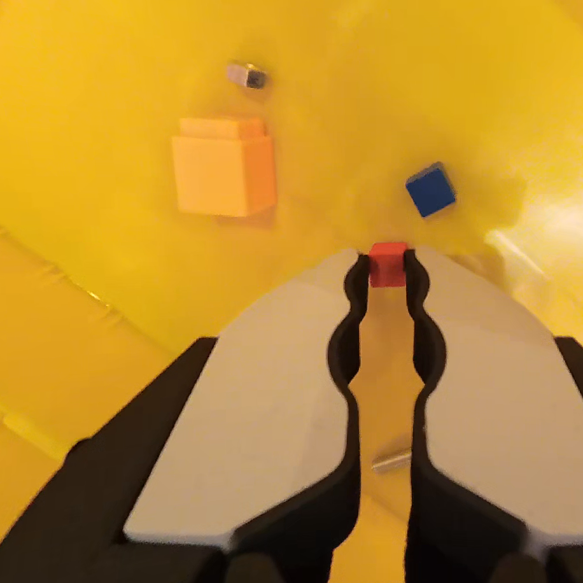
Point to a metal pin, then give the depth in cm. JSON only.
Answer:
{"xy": [391, 461], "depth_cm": 17.8}

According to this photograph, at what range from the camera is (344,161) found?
0.479 ft

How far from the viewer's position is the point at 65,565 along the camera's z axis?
0.217 ft

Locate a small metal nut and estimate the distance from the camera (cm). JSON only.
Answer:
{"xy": [247, 74], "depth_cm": 13.6}

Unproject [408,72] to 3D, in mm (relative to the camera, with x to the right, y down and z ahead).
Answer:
(32, -58, 131)

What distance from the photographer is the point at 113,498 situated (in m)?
0.07

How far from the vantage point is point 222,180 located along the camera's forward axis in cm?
13.9

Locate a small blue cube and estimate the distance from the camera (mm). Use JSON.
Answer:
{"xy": [431, 189], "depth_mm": 130}

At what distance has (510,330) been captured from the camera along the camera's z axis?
9.0cm

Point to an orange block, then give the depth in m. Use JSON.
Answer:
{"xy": [223, 168], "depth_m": 0.138}

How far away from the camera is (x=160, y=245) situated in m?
0.18

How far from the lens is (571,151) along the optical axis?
12.4 centimetres

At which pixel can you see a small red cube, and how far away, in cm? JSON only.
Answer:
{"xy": [388, 263], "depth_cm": 13.4}

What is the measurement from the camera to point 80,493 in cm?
7.4
